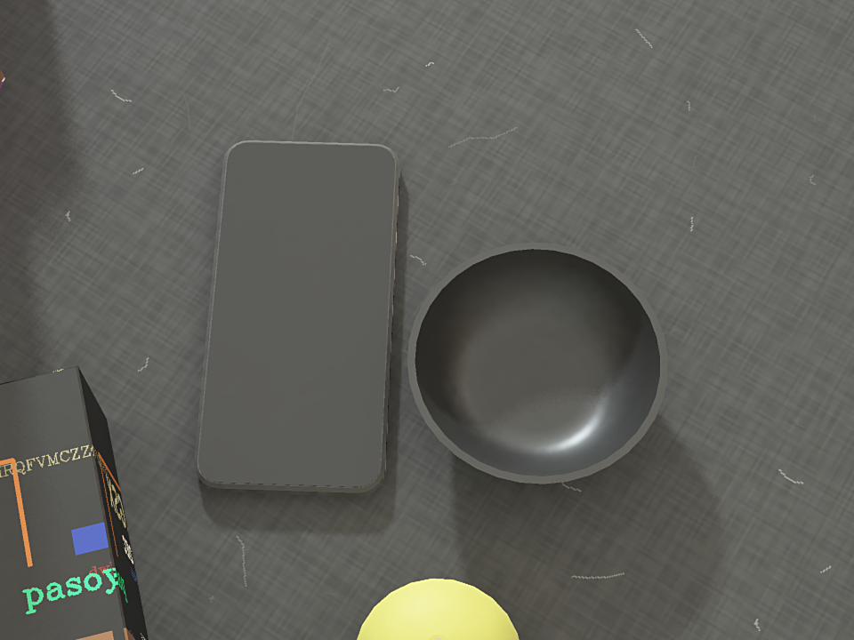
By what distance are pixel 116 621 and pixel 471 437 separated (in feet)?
0.519

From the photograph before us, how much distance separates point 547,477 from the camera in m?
0.621

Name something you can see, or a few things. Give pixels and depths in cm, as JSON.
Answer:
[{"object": "bowl", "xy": [537, 363], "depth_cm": 66.8}]

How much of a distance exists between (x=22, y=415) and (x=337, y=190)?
17.0 cm

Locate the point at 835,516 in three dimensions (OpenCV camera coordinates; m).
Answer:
(0.161, 0.077, 0.646)

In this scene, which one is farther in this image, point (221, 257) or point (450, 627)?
point (221, 257)

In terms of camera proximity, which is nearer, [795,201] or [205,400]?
[205,400]

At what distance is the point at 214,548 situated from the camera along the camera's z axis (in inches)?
25.27

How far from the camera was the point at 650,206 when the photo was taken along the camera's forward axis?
700 millimetres

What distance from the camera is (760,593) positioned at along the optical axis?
0.633m

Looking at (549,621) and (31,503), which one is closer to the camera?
(31,503)

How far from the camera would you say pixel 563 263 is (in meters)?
0.663

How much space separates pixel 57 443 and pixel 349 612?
0.129m

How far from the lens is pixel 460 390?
0.661m

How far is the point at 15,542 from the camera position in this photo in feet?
1.909

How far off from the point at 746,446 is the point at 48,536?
27.4cm

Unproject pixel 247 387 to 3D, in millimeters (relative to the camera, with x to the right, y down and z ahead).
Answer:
(-72, 27, 660)

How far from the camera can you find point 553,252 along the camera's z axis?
660 millimetres
